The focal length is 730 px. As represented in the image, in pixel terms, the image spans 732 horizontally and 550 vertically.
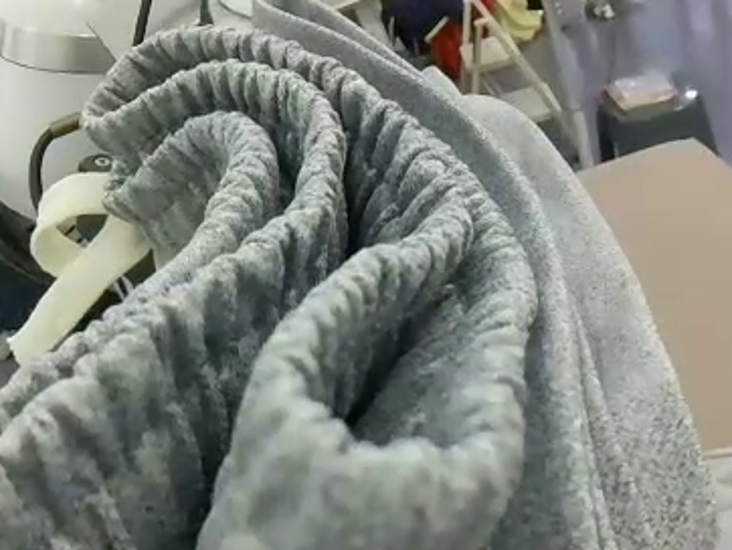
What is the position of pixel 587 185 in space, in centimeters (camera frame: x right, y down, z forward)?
(22.2, -9.3, 71.5)

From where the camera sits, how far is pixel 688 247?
578 millimetres

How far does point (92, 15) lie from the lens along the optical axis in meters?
0.297

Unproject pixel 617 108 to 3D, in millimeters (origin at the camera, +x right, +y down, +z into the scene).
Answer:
(662, -449, 1837)

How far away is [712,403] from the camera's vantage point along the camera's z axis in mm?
440

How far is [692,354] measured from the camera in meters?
0.481

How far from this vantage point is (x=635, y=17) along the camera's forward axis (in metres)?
3.552

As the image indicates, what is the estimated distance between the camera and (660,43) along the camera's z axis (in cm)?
316.2

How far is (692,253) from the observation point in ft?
1.859

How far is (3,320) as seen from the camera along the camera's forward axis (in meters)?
2.872

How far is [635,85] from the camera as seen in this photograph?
189.7cm
